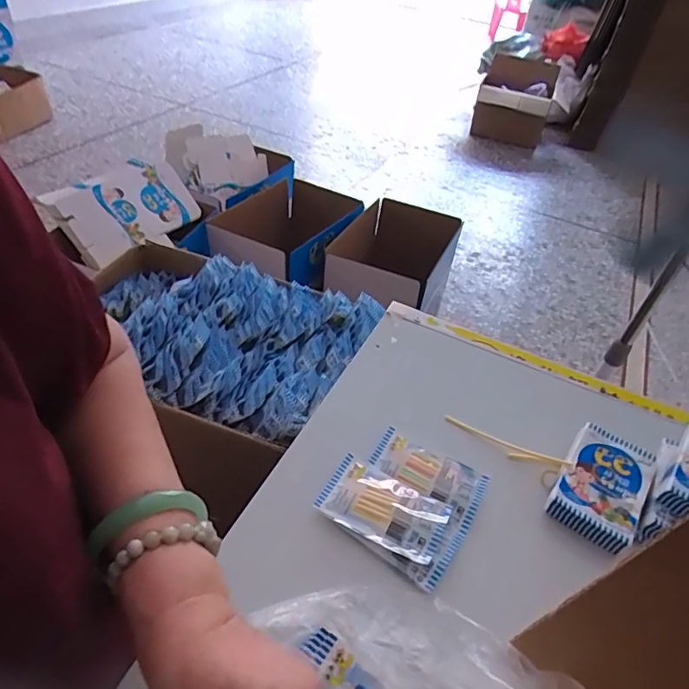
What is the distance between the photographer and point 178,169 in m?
1.166

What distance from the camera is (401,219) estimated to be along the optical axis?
4.210 ft

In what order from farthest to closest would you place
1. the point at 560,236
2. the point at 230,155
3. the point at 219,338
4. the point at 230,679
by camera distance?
the point at 560,236
the point at 230,155
the point at 219,338
the point at 230,679

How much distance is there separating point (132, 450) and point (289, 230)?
112.7cm

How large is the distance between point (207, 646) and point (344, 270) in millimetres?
864

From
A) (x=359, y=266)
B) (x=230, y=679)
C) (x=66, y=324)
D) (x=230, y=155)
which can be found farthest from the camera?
(x=230, y=155)

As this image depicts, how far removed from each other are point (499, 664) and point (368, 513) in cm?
14.6

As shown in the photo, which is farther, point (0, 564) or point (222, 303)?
point (222, 303)

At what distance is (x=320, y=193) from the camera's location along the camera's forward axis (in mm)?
1285

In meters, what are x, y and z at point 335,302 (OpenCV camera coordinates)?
(-0.014, -0.064, 0.767)

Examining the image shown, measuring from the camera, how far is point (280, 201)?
4.404 feet

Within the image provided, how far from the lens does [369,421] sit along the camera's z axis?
69.4cm

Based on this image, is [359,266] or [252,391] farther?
[359,266]

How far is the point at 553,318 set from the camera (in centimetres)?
176.8

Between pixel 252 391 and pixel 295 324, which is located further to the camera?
pixel 295 324

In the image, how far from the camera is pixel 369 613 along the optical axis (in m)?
0.378

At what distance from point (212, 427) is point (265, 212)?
90.6 cm

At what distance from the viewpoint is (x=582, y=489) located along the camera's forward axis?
0.453m

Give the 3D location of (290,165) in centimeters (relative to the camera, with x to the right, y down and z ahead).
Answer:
(-14.3, -47.4, 134.0)

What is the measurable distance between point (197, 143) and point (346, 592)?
3.980 feet

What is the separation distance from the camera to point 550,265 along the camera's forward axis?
2017 mm

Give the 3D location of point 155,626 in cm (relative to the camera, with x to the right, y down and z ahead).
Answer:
(-9.8, 14.6, 26.3)

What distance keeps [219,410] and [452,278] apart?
57.61 inches
